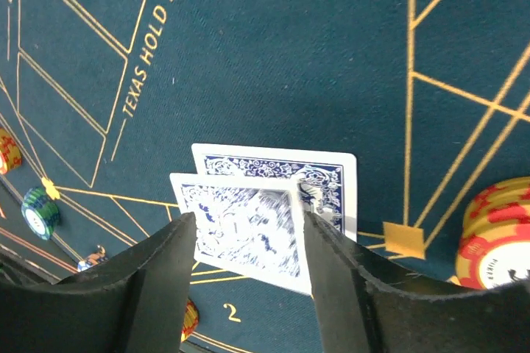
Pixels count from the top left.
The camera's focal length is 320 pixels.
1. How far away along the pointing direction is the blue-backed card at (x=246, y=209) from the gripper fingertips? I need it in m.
Roughly 0.027 metres.
